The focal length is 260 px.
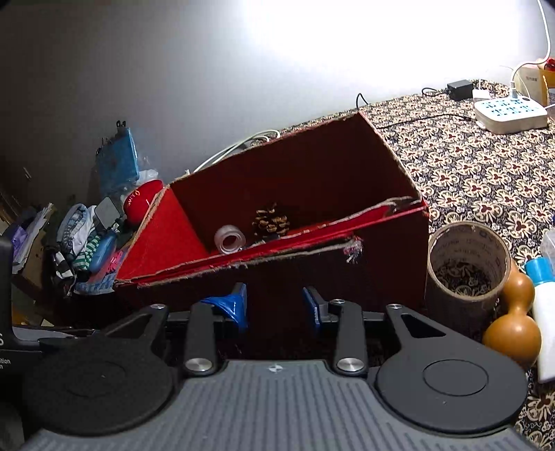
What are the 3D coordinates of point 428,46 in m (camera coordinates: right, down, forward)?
(0.369, -0.446, 0.440)

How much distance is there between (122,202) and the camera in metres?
0.750

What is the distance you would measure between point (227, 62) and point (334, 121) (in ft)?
1.521

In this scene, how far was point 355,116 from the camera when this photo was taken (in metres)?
0.274

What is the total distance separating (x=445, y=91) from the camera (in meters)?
0.483

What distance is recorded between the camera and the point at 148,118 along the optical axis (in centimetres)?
69.8

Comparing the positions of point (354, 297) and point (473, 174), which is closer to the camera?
point (354, 297)

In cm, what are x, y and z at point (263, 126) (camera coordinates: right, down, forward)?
(-4.3, -28.0, 68.6)

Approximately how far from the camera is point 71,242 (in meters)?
0.551

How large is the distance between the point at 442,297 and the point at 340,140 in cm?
21.1

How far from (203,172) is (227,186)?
0.038 m

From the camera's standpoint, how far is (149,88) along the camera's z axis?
0.631 meters

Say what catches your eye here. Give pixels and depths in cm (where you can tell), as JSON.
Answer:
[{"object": "wooden gourd", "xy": [513, 319]}, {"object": "cardboard tape roll", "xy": [468, 271], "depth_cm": 20.8}, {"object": "power strip", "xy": [510, 111]}]

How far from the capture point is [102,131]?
29.23 inches

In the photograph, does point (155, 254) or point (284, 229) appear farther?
point (284, 229)

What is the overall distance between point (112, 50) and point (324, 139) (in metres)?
0.769

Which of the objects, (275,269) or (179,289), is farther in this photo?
(179,289)

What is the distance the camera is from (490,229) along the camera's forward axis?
0.170 meters
